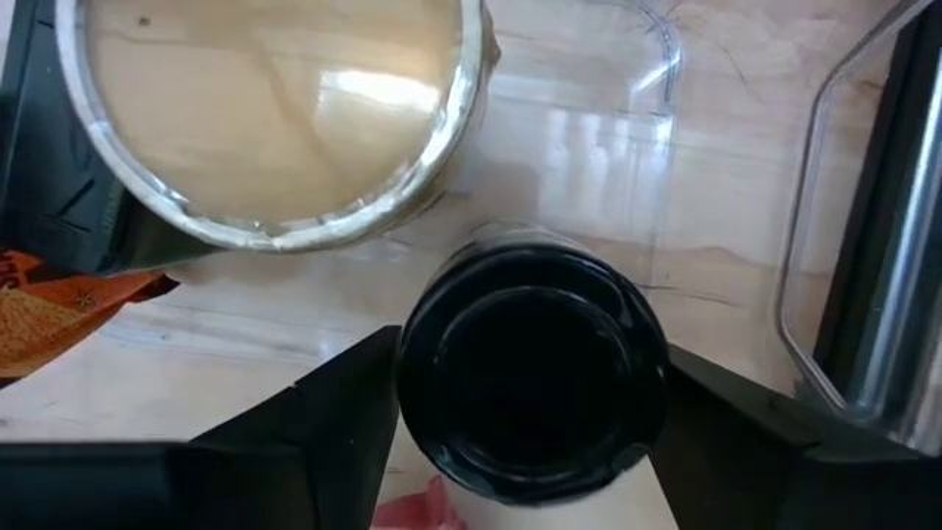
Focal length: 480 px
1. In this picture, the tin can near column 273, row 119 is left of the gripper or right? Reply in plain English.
Left, as far as I can tell.
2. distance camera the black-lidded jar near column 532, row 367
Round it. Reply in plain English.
Approximately 0.08 m.
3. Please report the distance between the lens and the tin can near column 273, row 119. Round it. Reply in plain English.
Depth: 0.07 m.
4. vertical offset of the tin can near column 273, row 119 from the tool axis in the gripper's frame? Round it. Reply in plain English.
0.05 m up.
